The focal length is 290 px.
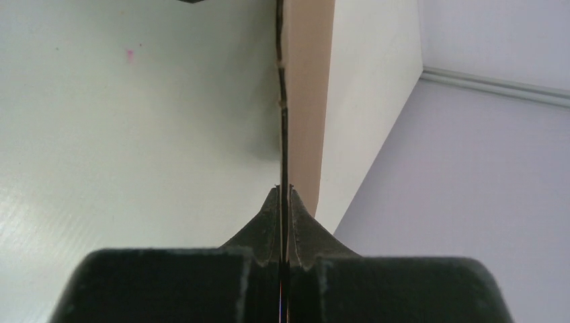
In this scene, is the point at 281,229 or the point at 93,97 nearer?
the point at 281,229

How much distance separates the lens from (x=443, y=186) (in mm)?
664

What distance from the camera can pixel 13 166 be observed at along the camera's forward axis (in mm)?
193

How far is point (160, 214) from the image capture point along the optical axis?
29.7 cm

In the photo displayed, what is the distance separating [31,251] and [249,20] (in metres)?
0.274

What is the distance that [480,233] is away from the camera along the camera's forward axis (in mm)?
601

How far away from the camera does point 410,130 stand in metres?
0.743

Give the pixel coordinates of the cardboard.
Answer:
(305, 88)

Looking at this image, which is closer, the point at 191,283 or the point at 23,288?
the point at 191,283

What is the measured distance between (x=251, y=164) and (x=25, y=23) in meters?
0.246

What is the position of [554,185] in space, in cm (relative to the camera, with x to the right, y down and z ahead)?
(53.6, 4.8, 57.6)

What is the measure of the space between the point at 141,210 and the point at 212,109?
12.1 centimetres

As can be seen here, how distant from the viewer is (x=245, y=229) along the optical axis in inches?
3.59

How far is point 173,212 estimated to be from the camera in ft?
1.011

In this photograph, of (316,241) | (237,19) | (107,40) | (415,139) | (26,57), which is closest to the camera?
(316,241)

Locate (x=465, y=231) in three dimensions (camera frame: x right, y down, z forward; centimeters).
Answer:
(38.0, 15.0, 61.4)

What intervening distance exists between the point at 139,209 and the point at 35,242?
78 mm

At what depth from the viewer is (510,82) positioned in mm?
659
